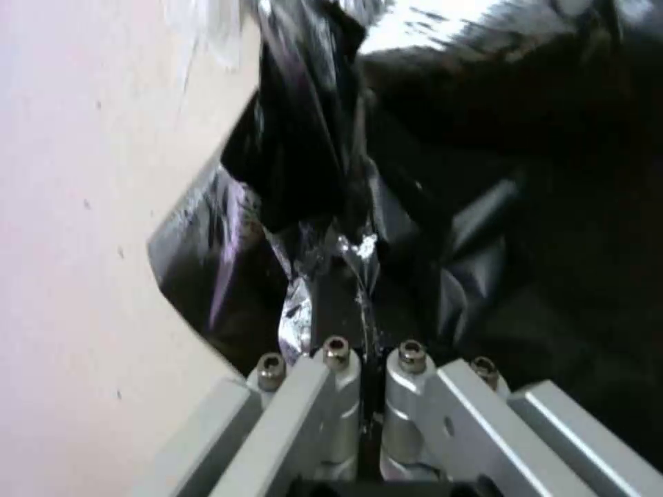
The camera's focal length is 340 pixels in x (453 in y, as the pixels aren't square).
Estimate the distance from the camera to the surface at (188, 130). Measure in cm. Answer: about 21.2 cm
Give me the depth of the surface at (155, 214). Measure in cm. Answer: about 23.5 cm
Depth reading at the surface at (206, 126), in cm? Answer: about 20.5 cm
